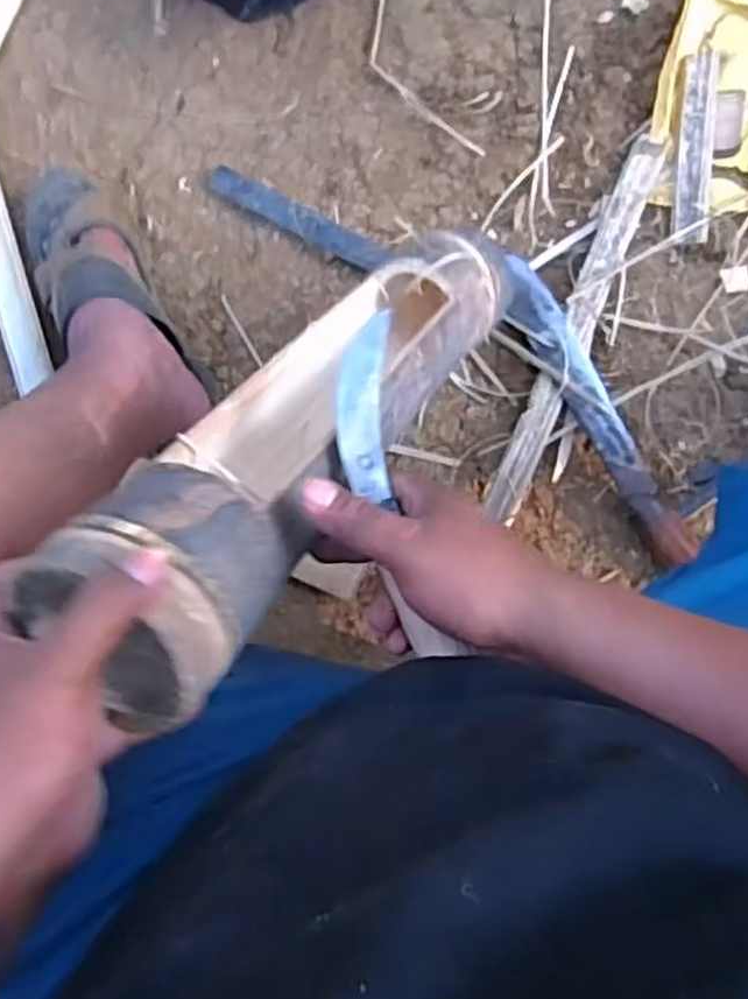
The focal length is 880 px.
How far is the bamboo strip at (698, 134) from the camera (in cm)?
77.1
